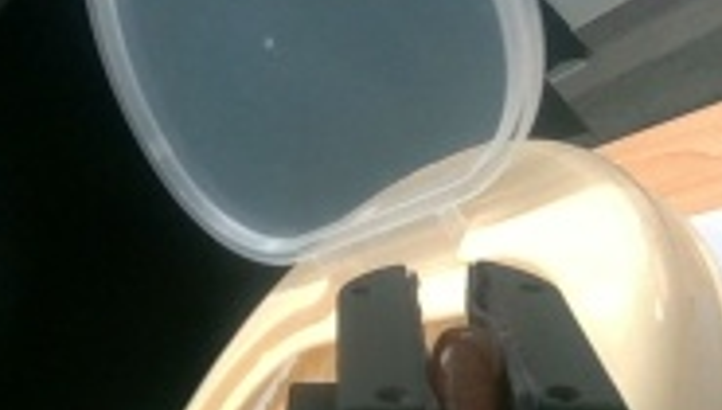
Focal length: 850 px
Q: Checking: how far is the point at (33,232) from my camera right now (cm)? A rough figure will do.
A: 123cm.
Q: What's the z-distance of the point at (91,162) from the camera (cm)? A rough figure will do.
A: 131cm.
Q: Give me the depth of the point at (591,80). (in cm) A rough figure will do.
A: 211cm.
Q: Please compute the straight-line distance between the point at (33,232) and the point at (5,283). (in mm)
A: 84mm.
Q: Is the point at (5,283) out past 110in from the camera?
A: No.
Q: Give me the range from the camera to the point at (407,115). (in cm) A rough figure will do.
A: 22cm.
